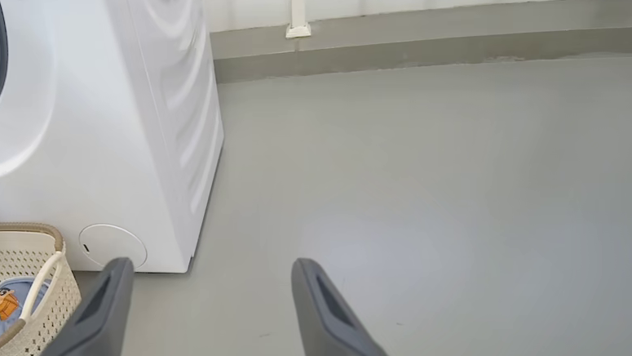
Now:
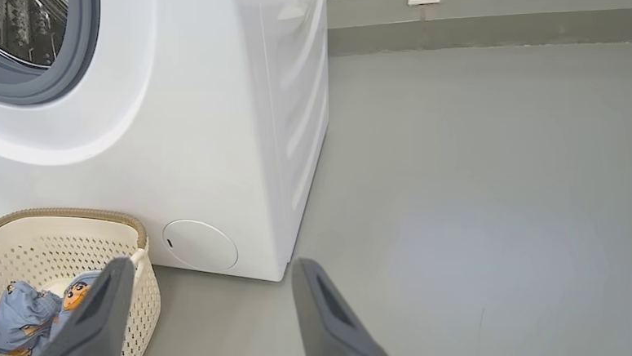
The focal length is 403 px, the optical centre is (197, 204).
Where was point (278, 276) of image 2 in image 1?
[183, 268]
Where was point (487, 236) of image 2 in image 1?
[345, 221]
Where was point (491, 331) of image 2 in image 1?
[347, 293]
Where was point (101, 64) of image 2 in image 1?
[10, 94]
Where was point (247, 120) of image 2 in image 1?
[137, 135]
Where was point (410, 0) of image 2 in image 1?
[287, 34]
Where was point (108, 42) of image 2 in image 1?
[15, 75]
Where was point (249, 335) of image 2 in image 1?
[159, 321]
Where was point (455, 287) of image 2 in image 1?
[321, 263]
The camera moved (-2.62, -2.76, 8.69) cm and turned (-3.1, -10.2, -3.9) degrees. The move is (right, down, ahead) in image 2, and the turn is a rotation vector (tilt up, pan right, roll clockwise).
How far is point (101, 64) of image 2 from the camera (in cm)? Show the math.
In image 1: (10, 94)
Lens distortion: small
Without the rotation = (10, 94) rotated by (3.1, 10.2, 3.9) degrees = (97, 68)
Disparity in x = 97 - 101 = -4 px, too small to triangulate
Estimated depth ≈ 40.1 cm
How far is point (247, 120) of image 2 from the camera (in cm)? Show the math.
In image 1: (137, 135)
Lens distortion: small
Without the rotation = (137, 135) rotated by (3.1, 10.2, 3.9) degrees = (214, 112)
Disparity in x = 214 - 247 = -33 px
Pixels from centre = 214 - 197 = 17 px
Depth = (focal length · move right - pixels from centre · move ahead) / disparity = (403 · (-2.62) - 17 · 8.69) / (-33) = (-1055.86 - 147.73) / (-33) = -1203.59 / (-33) = 36.5 cm
